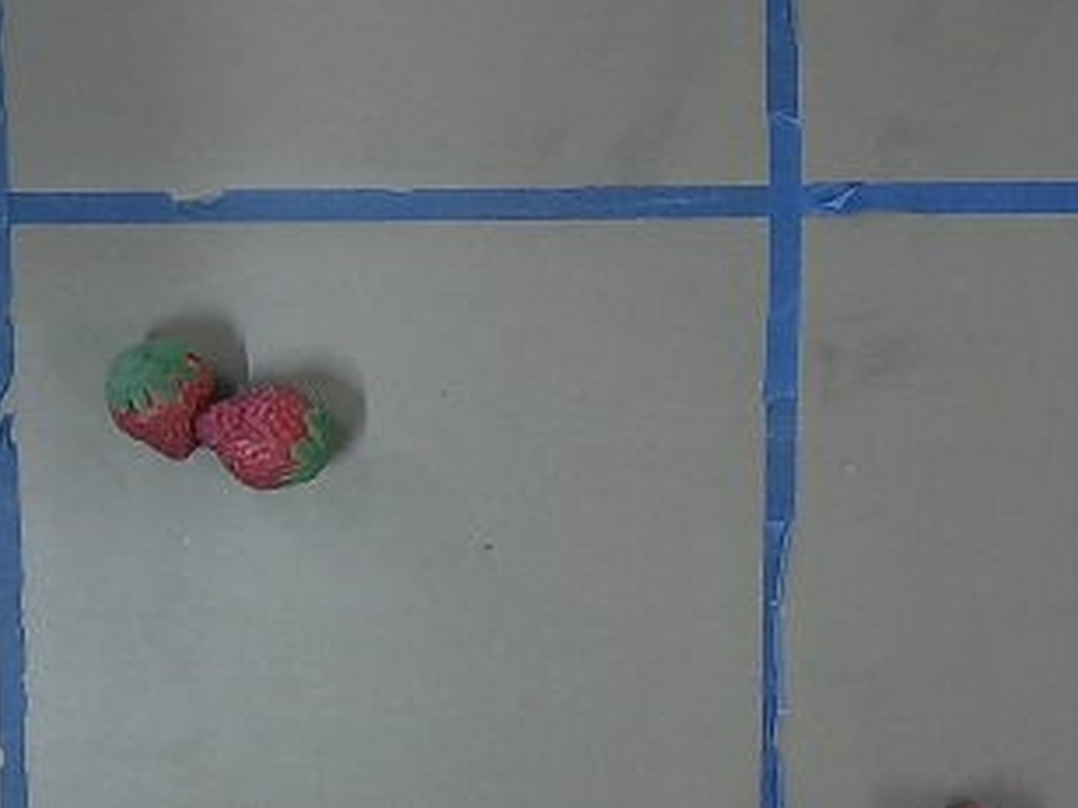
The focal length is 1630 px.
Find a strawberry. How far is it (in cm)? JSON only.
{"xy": [271, 435], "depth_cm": 47.6}
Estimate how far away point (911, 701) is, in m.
0.518
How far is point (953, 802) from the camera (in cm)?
52.2
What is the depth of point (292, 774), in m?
0.517
